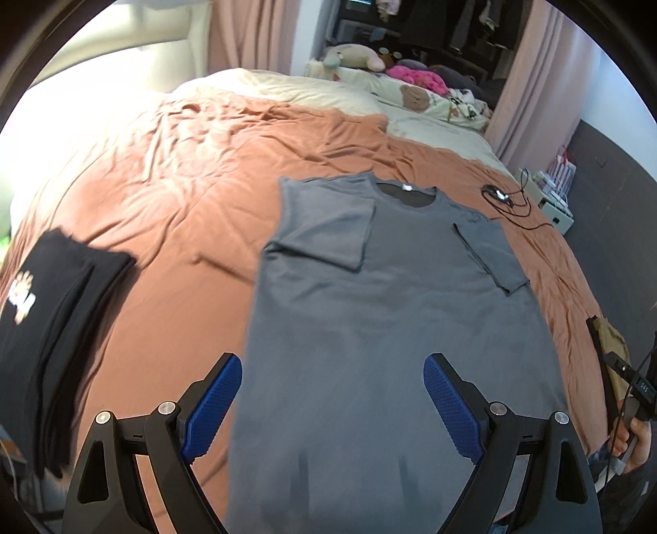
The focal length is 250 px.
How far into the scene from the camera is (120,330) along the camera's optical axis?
23.4 centimetres

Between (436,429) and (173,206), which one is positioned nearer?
(436,429)

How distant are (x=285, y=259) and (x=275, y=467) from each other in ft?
0.850

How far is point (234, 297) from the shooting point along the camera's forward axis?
0.302 metres

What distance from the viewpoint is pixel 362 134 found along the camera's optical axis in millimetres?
659

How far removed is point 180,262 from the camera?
1.041ft

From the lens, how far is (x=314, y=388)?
0.248 metres

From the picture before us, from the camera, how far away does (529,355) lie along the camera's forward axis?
312 millimetres

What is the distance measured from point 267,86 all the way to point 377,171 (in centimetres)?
68.8

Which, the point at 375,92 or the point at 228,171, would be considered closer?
the point at 228,171

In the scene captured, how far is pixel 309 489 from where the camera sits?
0.176 m

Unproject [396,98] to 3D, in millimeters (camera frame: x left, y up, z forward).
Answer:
(-397, 1105, 1163)

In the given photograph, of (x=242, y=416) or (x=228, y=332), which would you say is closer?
(x=242, y=416)

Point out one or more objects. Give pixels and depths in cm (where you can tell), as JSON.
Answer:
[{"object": "orange bedspread", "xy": [164, 213], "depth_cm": 37.8}, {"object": "grey T-shirt", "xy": [390, 308], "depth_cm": 33.5}, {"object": "folded black garment", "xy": [53, 312]}]

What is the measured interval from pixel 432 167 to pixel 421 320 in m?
0.499

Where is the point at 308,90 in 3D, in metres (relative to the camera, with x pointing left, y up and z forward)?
(0.083, 0.778, 0.787)

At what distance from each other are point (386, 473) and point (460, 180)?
2.437 ft

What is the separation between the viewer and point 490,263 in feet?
1.475
